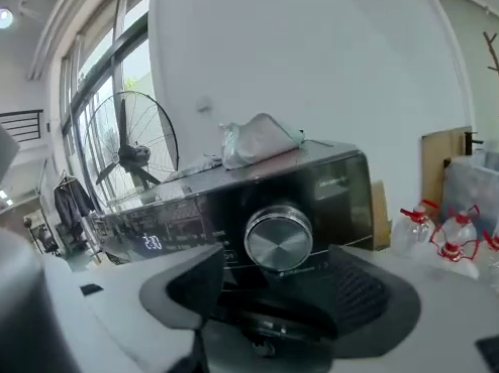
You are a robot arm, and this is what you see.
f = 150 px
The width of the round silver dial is 7 centimetres.
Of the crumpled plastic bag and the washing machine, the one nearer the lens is the washing machine.
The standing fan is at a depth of 80 centimetres.
